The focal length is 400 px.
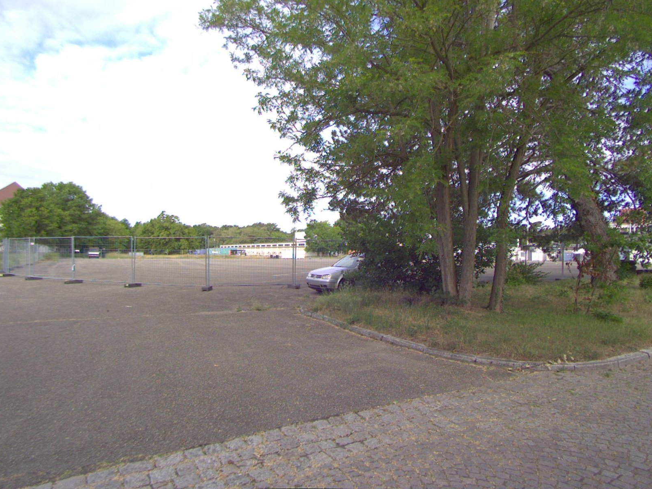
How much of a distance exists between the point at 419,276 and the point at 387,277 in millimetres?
1769

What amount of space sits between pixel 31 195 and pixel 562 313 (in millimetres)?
77601

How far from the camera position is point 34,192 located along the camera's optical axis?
212ft

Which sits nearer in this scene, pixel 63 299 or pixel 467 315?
pixel 467 315

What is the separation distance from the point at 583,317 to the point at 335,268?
24.2 ft

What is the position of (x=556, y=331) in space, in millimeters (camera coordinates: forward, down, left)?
(7018, 1423, -3902)

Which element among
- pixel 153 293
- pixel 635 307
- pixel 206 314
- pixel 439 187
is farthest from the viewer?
pixel 153 293

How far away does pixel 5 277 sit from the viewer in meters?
17.4

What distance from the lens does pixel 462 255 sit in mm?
9417

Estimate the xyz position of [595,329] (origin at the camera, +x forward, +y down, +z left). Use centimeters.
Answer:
(721, 143, -467)

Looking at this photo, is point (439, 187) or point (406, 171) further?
point (439, 187)

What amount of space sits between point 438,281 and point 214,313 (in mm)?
5773

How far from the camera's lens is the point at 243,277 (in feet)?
63.3

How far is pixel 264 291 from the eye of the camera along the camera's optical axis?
13.7 meters

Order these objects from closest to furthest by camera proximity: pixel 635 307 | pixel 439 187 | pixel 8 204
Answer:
1. pixel 439 187
2. pixel 635 307
3. pixel 8 204

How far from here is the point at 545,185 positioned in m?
6.74

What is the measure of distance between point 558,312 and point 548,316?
57cm

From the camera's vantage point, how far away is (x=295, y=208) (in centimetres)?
1193

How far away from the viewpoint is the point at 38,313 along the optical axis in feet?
27.9

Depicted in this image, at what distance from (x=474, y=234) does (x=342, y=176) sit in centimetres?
374

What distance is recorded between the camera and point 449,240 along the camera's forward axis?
962 cm

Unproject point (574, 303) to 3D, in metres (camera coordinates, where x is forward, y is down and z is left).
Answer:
(9.65, 1.32, -5.77)

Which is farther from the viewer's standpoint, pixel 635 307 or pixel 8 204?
pixel 8 204
